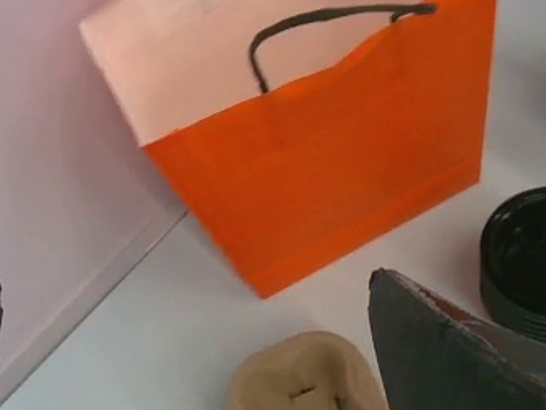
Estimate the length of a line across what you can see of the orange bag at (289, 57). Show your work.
Physical size ≈ 25.4 cm
Edges: (85, 38), (488, 77)
Apparent size = √((488 − 85)² + (77 − 38)²) = 405 px
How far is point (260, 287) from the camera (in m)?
0.528
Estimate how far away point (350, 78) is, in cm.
33.0
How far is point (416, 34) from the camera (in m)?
0.327
